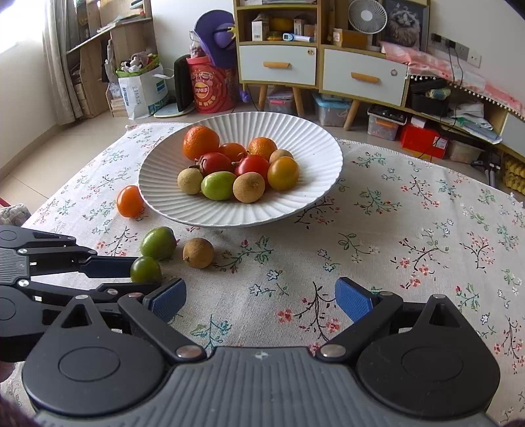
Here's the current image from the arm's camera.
Setting something down next to the orange tomato at (130, 203) but not between the green fruit at (217, 186) and the orange tomato at (130, 203), which side of the orange tomato at (130, 203) should it go, right or left?
left

To slide the orange tomato at (130, 203) toward the green fruit at (217, 186), which way do I push it, left or right, from the camera's view?
right

